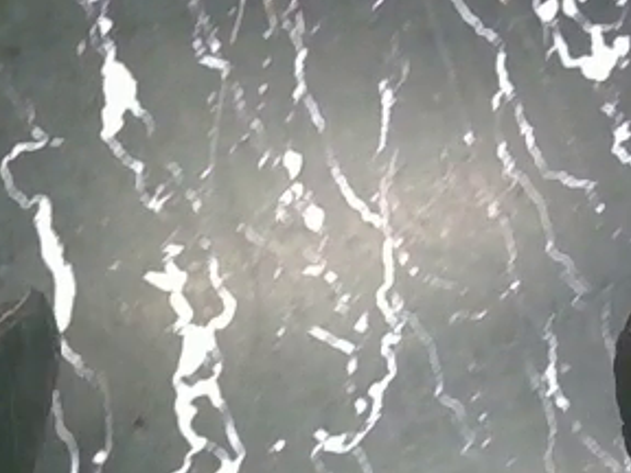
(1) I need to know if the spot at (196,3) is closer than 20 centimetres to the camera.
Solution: no
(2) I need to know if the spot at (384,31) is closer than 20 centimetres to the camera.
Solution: no
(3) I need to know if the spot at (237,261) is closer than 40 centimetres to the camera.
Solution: yes
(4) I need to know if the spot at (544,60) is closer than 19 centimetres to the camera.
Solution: no
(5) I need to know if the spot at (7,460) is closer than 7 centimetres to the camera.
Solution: no
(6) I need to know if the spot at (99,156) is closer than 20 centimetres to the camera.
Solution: no
